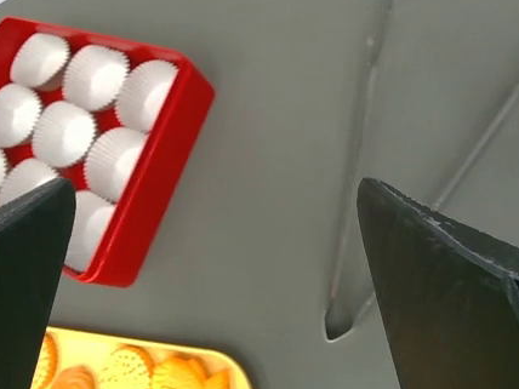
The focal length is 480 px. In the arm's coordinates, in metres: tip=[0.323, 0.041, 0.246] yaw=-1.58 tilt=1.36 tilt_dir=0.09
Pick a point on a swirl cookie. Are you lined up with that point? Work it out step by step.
Swirl cookie: pixel (182, 387)
Spot straight below the gripper: (344, 286)
Error right in the picture ~ -0.118 m
Error up in the picture ~ -0.065 m
Picture right, in the arm's axes = (cos(yaw), sin(yaw)) = (cos(-1.58), sin(-1.58)) = (-0.009, -1.000)
Picture up, in the arm's axes = (-sin(yaw), cos(yaw)) = (1.000, -0.009)
Move = error right * picture right + error up * picture up = -0.118 * (-0.009, -1.000) + (-0.065) * (1.000, -0.009) = (-0.064, 0.119) m
Target = tip + move = (0.323, 0.041) + (-0.064, 0.119) = (0.259, 0.160) m
Distance to move = sqrt((-0.064)**2 + 0.119**2) = 0.135 m
Lined up (within 0.02 m)? 0.135 >= 0.02, so no
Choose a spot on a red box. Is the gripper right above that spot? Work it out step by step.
Red box: pixel (123, 250)
Spot straight below the gripper: (344, 286)
Error right in the picture ~ -0.163 m
Error up in the picture ~ 0.031 m
Picture right, in the arm's axes = (cos(yaw), sin(yaw)) = (cos(-1.58), sin(-1.58)) = (-0.009, -1.000)
Picture up, in the arm's axes = (-sin(yaw), cos(yaw)) = (1.000, -0.009)
Move = error right * picture right + error up * picture up = -0.163 * (-0.009, -1.000) + 0.031 * (1.000, -0.009) = (0.032, 0.163) m
Target = tip + move = (0.323, 0.041) + (0.032, 0.163) = (0.355, 0.204) m
Distance to move = sqrt(0.032**2 + 0.163**2) = 0.166 m
Lined up (within 0.02 m)? 0.166 >= 0.02, so no
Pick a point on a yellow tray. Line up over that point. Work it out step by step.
Yellow tray: pixel (79, 349)
Spot straight below the gripper: (344, 286)
Error right in the picture ~ -0.222 m
Error up in the picture ~ -0.040 m
Picture right, in the arm's axes = (cos(yaw), sin(yaw)) = (cos(-1.58), sin(-1.58)) = (-0.009, -1.000)
Picture up, in the arm's axes = (-sin(yaw), cos(yaw)) = (1.000, -0.009)
Move = error right * picture right + error up * picture up = -0.222 * (-0.009, -1.000) + (-0.040) * (1.000, -0.009) = (-0.038, 0.222) m
Target = tip + move = (0.323, 0.041) + (-0.038, 0.222) = (0.285, 0.263) m
Distance to move = sqrt((-0.038)**2 + 0.222**2) = 0.225 m
Lined up before the move (within 0.02 m)? 0.225 >= 0.02, so no
